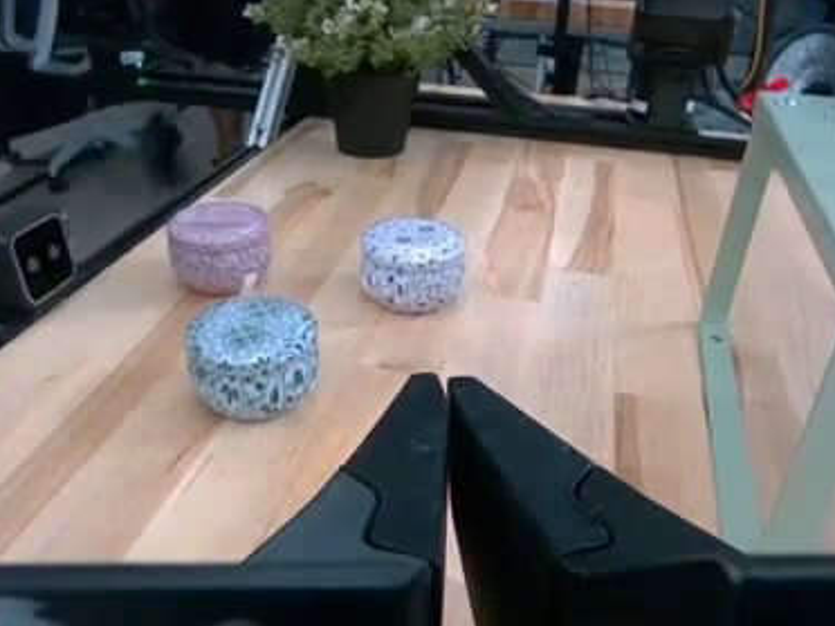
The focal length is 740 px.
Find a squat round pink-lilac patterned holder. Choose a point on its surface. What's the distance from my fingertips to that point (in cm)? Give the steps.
Where the fingertips would meet: pixel (461, 421), depth ≈ 10.9 cm
Squat round pink-lilac patterned holder: pixel (221, 236), depth ≈ 42.9 cm
Ahead = object depth − fingertip depth = 42.9 − 10.9 = 32.0 cm
Right of the fingertips ≈ -10.9 cm
Down from the fingertips ≈ -5.3 cm
Total distance = √(ahead² + right² + down²) = √(32.0² + (-10.9)² + (-5.3)²) = 34.2 cm
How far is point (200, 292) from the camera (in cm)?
44.8
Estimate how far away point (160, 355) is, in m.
0.39
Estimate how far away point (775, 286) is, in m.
0.48
